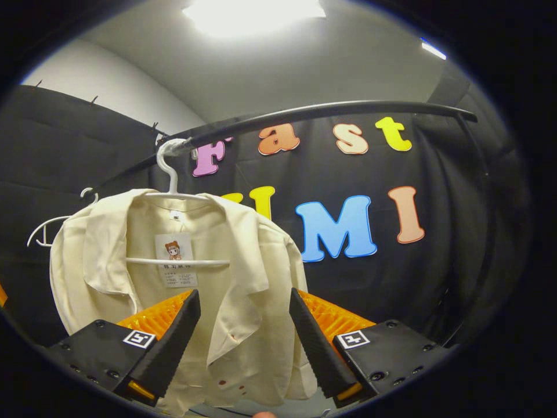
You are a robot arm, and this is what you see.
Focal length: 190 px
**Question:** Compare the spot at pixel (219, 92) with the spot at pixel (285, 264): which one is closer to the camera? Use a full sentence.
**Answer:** Between the spot at pixel (285, 264) and the spot at pixel (219, 92), the nearer to the camera turns out to be the spot at pixel (285, 264).

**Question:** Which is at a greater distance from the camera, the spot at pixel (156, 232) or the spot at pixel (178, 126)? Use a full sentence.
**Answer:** Comparing how far the spot at pixel (156, 232) and the spot at pixel (178, 126) are from the camera, the farther is the spot at pixel (178, 126).

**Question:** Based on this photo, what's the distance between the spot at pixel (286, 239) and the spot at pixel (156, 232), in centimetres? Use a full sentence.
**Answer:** The distance from the spot at pixel (286, 239) to the spot at pixel (156, 232) is 18.8 centimeters.

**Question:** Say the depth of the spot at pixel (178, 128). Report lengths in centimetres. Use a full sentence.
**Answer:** The spot at pixel (178, 128) lies at roughly 195.7 centimeters from the camera.

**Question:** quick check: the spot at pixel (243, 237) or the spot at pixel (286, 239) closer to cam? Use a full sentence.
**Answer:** Looking at the spot at pixel (243, 237) and the spot at pixel (286, 239), what sits nearer the lens is the spot at pixel (243, 237).

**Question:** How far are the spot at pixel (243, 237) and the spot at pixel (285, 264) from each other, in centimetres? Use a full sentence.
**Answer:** distance from the spot at pixel (243, 237) to the spot at pixel (285, 264) is roughly 7.6 centimeters

